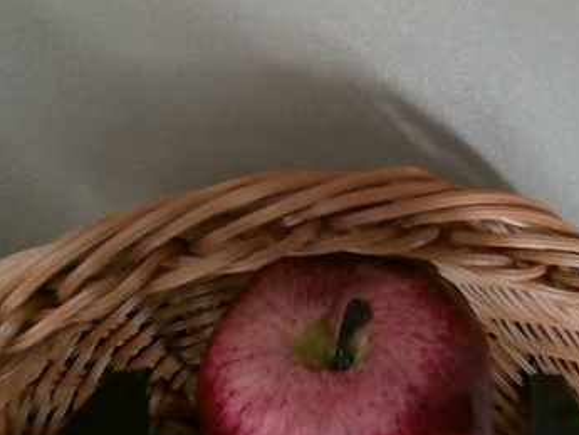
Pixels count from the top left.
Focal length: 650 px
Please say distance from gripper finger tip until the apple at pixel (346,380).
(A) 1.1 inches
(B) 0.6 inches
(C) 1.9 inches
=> (A)
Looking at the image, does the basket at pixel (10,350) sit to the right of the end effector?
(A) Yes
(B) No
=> (B)
